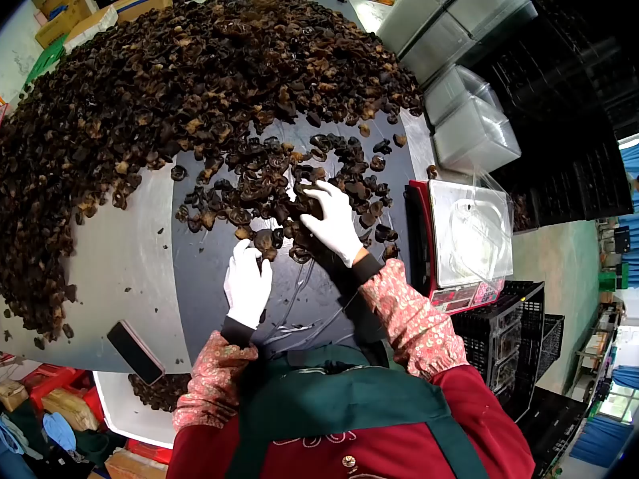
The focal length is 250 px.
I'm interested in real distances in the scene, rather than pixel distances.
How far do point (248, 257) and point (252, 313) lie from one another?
0.318 ft

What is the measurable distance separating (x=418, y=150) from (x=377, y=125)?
129 mm

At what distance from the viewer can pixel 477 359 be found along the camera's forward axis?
1.770 ft

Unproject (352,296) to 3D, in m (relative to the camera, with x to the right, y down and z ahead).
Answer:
(0.070, 0.122, 0.512)

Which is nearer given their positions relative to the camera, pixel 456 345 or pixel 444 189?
pixel 456 345

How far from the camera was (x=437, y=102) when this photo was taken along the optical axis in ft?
1.779

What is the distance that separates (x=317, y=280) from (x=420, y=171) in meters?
0.386

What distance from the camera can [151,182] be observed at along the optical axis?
435 mm

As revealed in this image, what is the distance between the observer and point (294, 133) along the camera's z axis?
0.520 meters

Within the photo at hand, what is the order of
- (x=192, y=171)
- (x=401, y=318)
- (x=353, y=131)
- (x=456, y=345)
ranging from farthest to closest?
(x=353, y=131)
(x=192, y=171)
(x=401, y=318)
(x=456, y=345)

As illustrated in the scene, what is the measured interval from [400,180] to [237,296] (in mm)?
454

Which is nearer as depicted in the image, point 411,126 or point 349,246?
point 349,246

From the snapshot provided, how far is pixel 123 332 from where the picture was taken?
1.235 feet

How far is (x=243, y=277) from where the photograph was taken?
404mm

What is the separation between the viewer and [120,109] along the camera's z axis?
346 millimetres

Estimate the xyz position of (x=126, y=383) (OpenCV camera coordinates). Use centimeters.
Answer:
(-83.8, 62.4, 67.2)

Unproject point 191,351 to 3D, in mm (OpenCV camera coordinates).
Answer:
(-267, 234, 422)

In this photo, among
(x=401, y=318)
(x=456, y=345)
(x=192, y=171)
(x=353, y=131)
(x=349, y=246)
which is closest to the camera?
(x=456, y=345)

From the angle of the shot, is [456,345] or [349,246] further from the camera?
[349,246]

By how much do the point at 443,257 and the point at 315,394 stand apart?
0.366 meters

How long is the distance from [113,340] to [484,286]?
0.912 meters

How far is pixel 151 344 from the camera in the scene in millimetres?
401

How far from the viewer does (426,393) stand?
22.5 centimetres
